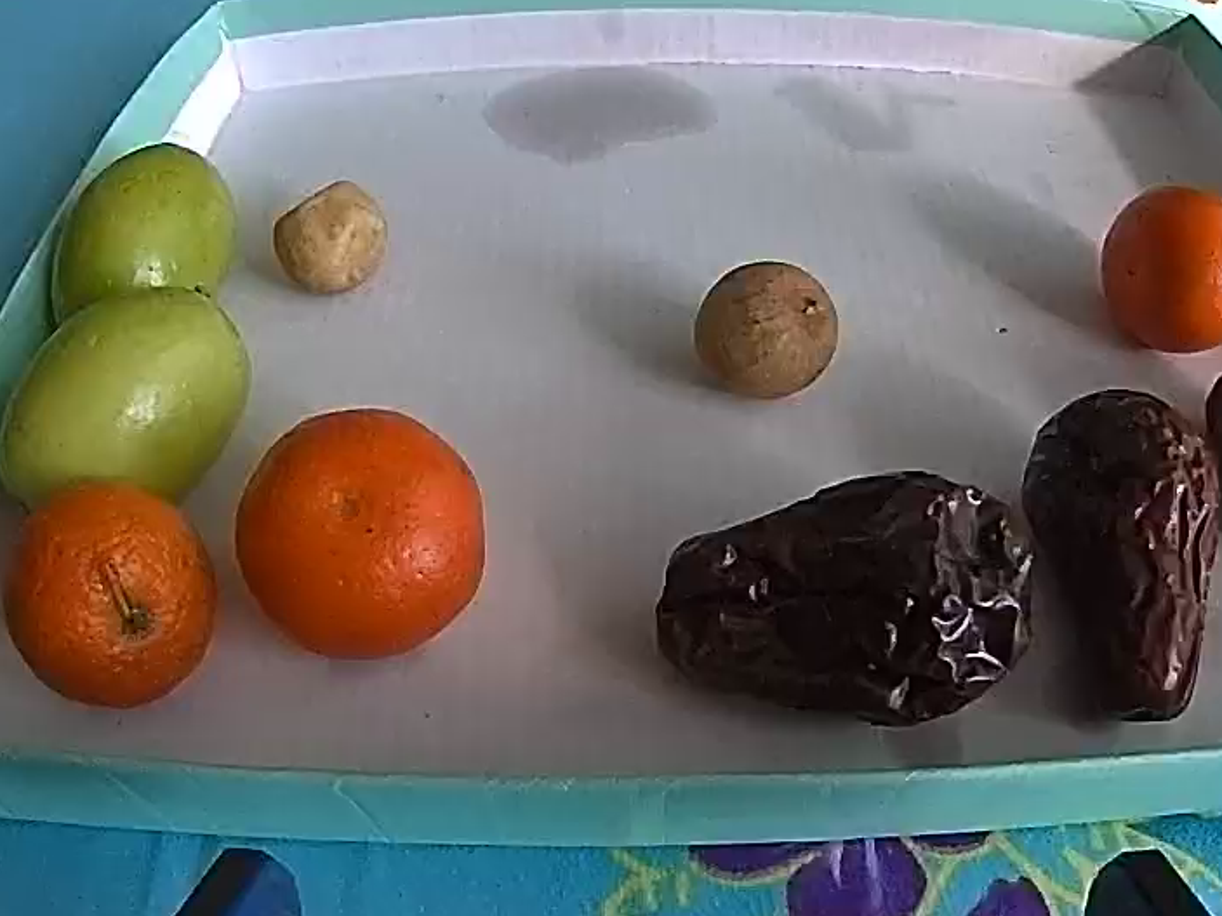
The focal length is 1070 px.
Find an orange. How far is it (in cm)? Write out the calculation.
Pixel: (357, 517)
Endpoints: (360, 409), (360, 657)
Apparent size = 657 - 409 = 248 px
Real size ≈ 3.7 cm
Distance = focal length × real size / apparent size = 1070 × 3.7 / 248 = 16.0 cm
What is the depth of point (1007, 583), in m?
0.146
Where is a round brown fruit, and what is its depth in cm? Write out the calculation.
Pixel: (762, 336)
Endpoints: (709, 291), (825, 368)
Apparent size = √((825 - 709)² + (368 - 291)²) = 139 px
Real size ≈ 2.5 cm
Distance = focal length × real size / apparent size = 1070 × 2.5 / 139 = 19.2 cm
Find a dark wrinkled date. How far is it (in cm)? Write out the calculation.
Pixel: (878, 595)
Endpoints: (664, 587), (1025, 604)
Apparent size = √((1025 - 664)² + (604 - 587)²) = 361 px
Real size ≈ 5.3 cm
Distance = focal length × real size / apparent size = 1070 × 5.3 / 361 = 15.7 cm
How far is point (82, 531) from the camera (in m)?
0.141
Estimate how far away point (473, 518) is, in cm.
15.7
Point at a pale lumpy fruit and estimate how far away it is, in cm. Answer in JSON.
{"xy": [327, 242], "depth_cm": 20.3}
